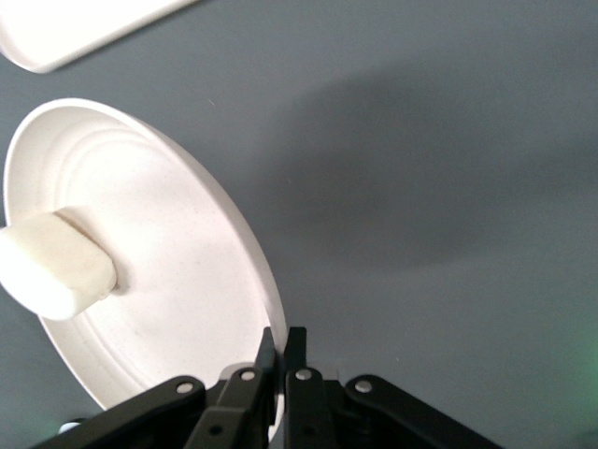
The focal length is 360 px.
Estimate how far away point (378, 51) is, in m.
0.31
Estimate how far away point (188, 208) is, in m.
0.16
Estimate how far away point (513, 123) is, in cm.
32.7
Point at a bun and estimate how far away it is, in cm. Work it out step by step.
Pixel: (54, 267)
Edges: (22, 303), (78, 230)
Apparent span = √((78 − 22)² + (303 − 230)²) = 92 px
Actual span ≈ 4.6 cm
Distance = focal length × actual span / apparent span = 360 × 4.6 / 92 = 18.0 cm
